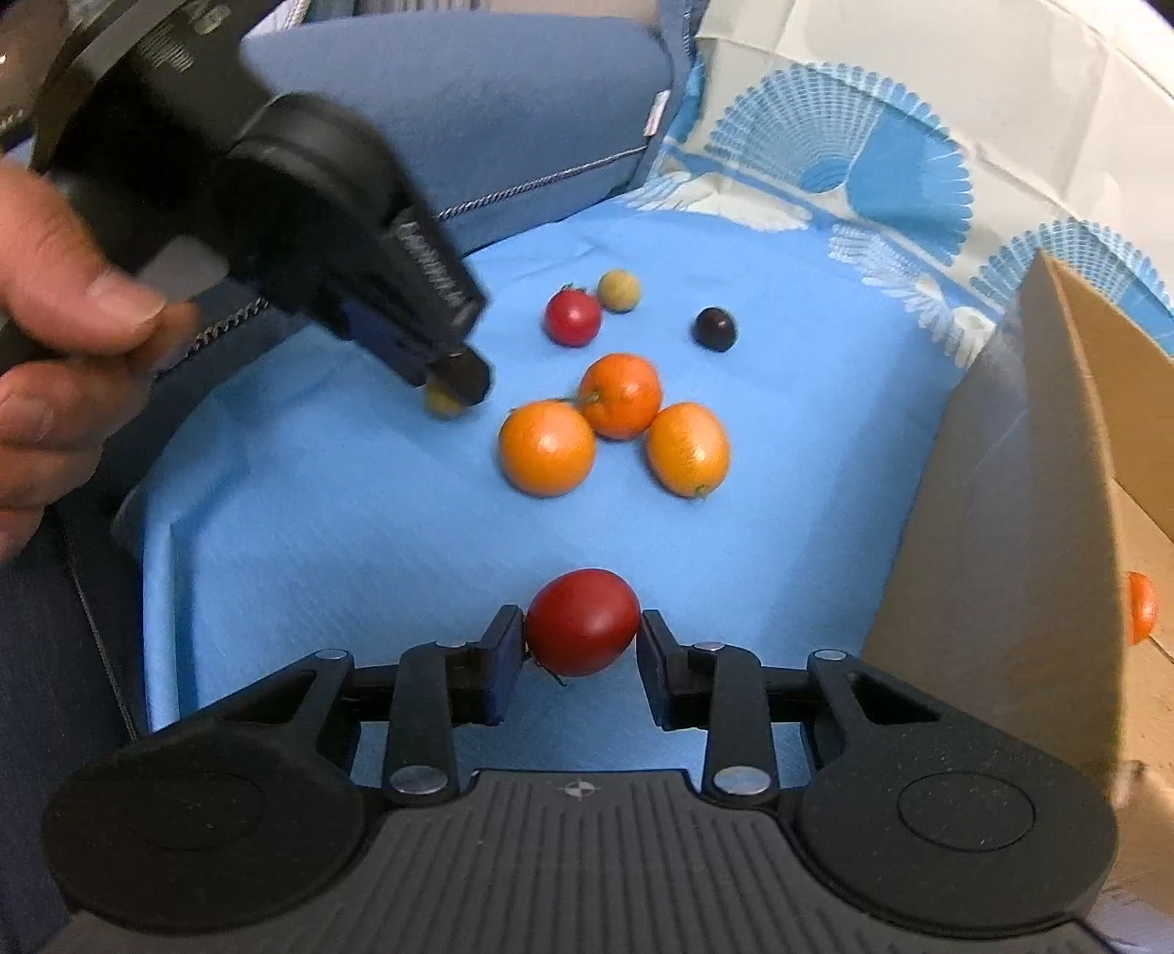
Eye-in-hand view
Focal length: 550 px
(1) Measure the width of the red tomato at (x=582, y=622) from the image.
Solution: It's about 3.1 centimetres across.
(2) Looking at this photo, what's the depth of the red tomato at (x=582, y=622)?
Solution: Maybe 13.0 centimetres.
